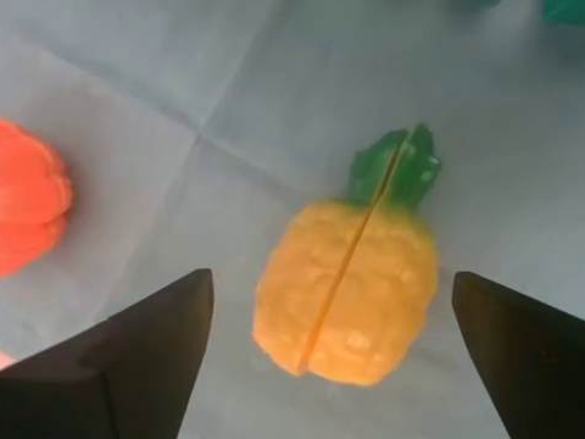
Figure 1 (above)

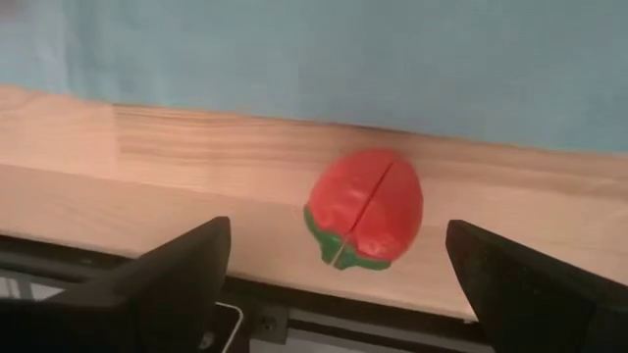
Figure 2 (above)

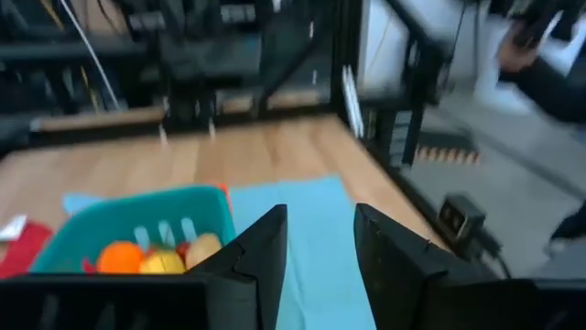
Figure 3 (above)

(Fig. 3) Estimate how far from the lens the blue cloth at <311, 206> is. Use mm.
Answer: 453 millimeters.
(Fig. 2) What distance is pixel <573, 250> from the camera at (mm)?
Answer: 133 millimeters.
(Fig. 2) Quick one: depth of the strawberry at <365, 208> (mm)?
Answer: 105 millimeters.
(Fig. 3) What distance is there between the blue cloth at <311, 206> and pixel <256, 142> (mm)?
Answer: 247 millimeters.
